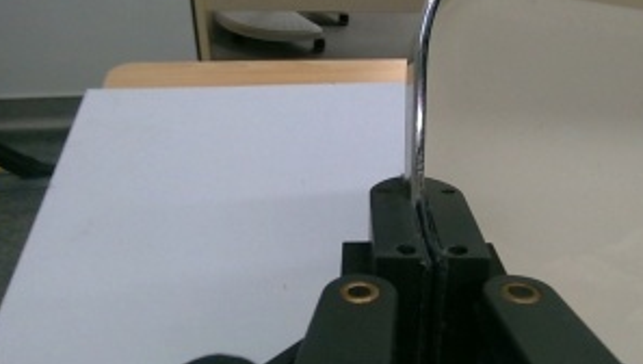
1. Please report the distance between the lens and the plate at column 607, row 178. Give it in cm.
Around 16.8 cm.
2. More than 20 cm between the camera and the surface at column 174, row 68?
Yep.
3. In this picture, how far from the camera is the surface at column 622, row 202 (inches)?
I'd estimate 6.6 in.
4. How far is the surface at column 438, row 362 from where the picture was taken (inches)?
Its depth is about 3.1 in.
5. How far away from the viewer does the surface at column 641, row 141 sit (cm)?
17.2 cm from the camera.
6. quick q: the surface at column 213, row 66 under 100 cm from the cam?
Yep.
